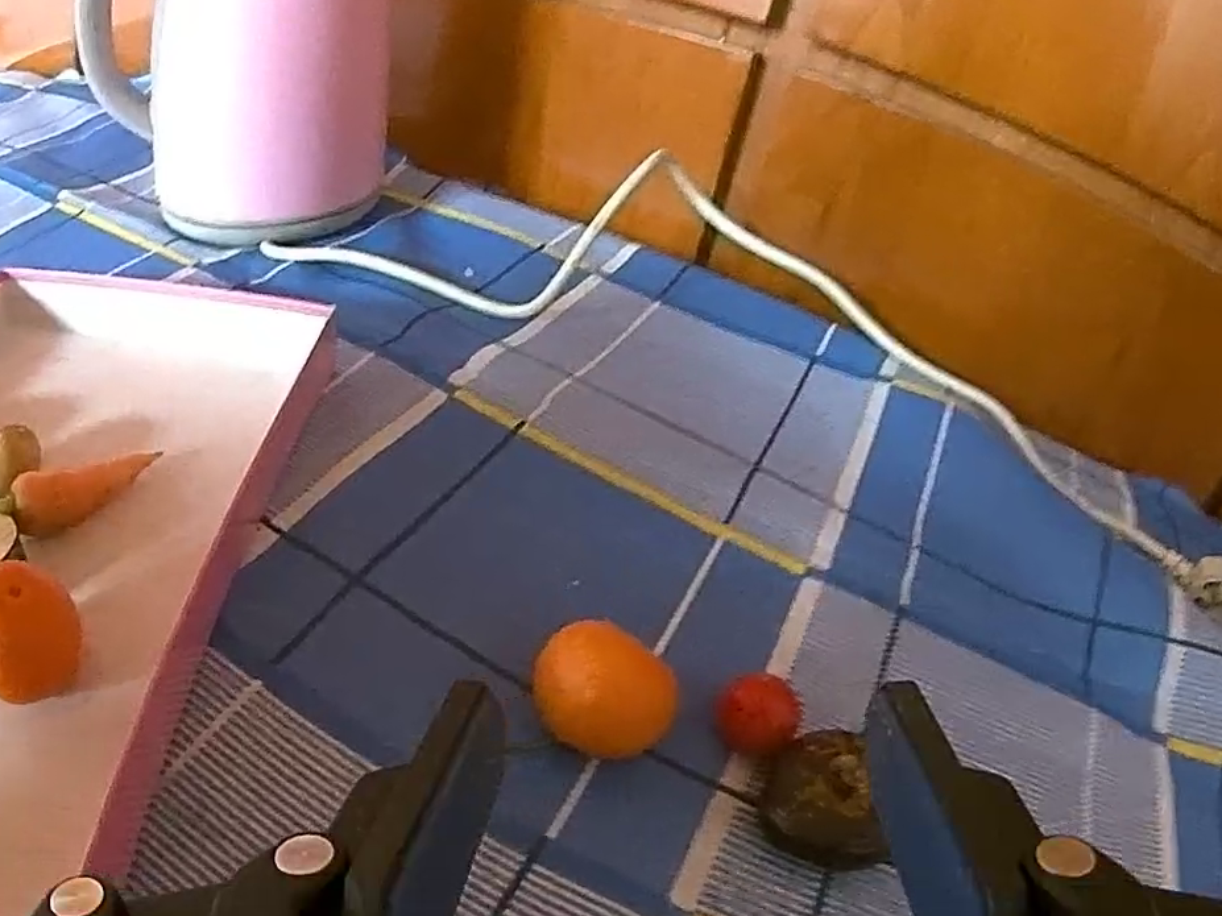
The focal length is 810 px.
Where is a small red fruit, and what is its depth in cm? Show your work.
Position in the image: (757, 711)
Edges: (721, 739), (793, 689)
Apparent span = sqrt((793 - 721)^2 + (739 - 689)^2) = 88 px
True span: about 2.6 cm
Depth = focal length * true span / apparent span = 810 * 2.6 / 88 = 23.9 cm
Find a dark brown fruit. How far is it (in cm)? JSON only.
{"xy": [824, 796], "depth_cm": 20.9}
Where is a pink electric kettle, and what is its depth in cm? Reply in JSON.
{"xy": [264, 21], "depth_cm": 32.0}
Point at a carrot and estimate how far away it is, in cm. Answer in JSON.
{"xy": [82, 489], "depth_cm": 21.4}
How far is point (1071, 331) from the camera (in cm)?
44.4
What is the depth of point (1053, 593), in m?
0.33
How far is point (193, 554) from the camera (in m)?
0.23
